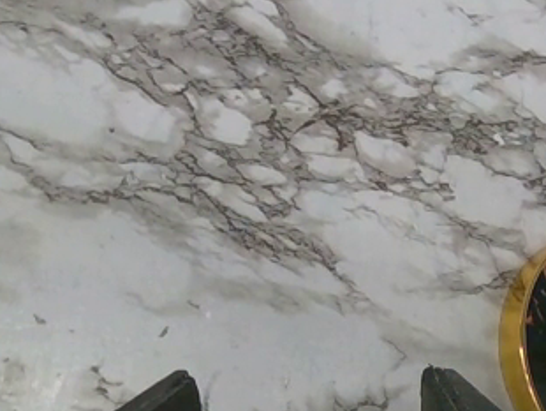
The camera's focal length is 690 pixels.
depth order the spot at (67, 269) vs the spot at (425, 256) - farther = The spot at (425, 256)
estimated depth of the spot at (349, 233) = 378 millimeters
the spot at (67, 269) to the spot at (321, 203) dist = 135 millimeters
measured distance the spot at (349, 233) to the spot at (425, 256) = 47 millimeters
